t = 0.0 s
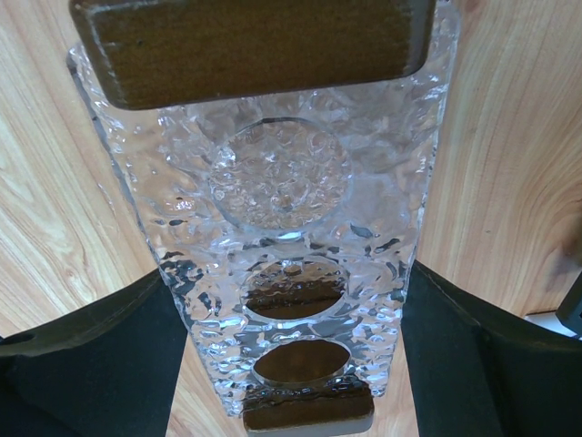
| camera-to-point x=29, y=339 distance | 0.071 m. |
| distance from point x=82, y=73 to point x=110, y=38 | 0.013 m. |
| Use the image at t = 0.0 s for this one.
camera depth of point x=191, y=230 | 0.098 m. |
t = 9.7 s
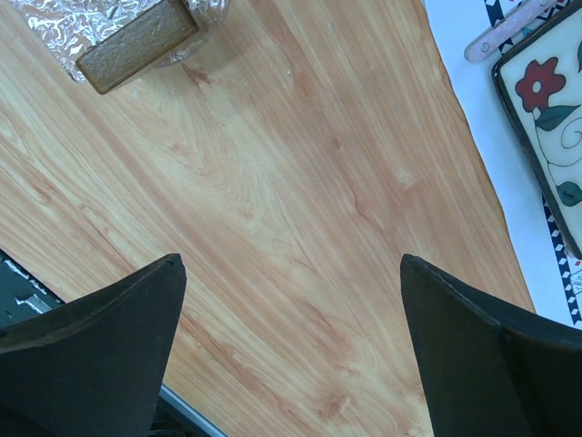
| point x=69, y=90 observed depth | 0.260 m. |
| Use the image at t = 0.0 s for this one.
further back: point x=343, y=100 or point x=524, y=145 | Point x=524, y=145. |
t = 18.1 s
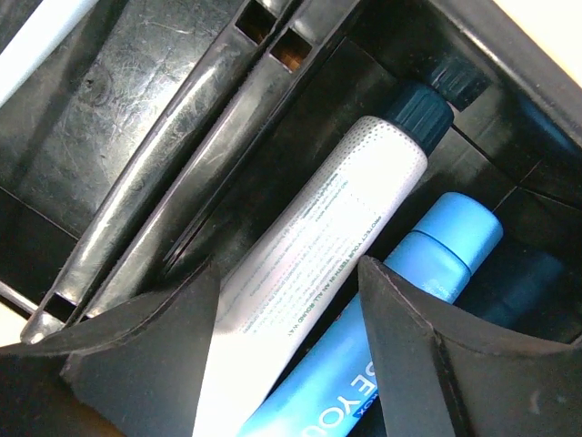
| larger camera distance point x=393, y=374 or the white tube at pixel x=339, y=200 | The white tube at pixel x=339, y=200. |
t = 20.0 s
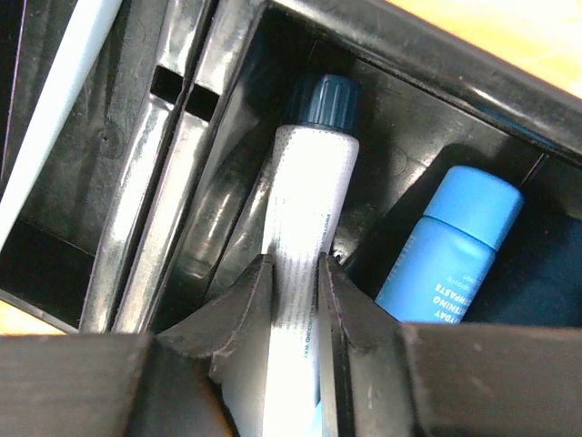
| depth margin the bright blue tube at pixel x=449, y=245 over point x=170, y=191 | 0.031 m. |
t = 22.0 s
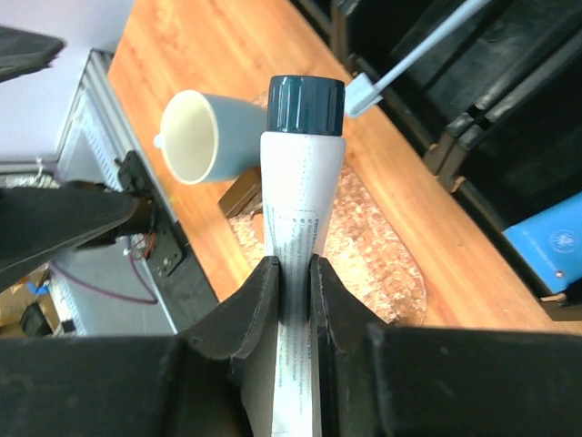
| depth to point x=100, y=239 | 0.537 m. |
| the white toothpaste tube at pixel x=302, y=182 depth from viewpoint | 0.129 m. |
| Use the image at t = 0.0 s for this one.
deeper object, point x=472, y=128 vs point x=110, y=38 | Point x=472, y=128. |
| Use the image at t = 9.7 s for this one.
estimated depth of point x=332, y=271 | 0.350 m. |
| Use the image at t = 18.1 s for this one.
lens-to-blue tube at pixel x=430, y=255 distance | 0.141 m. |
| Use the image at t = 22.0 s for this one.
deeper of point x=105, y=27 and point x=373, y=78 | Point x=105, y=27. |
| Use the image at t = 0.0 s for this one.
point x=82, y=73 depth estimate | 0.071 m. |
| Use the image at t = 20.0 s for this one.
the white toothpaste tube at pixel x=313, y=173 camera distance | 0.127 m. |
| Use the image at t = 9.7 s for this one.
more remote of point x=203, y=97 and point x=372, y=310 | Point x=372, y=310. |
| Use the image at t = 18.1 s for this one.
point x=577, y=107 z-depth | 0.091 m. |
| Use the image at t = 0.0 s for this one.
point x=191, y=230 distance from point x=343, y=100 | 0.049 m. |
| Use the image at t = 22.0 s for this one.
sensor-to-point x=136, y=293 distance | 0.672 m. |
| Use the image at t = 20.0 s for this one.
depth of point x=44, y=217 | 0.204 m. |
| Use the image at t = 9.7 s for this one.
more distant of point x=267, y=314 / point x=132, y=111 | Point x=267, y=314. |
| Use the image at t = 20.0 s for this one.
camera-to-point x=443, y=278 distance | 0.131 m. |
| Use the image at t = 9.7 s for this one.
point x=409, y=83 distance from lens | 0.286 m. |
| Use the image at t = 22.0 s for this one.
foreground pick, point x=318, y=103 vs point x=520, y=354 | Point x=520, y=354. |
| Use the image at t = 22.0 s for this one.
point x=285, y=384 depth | 0.147 m. |
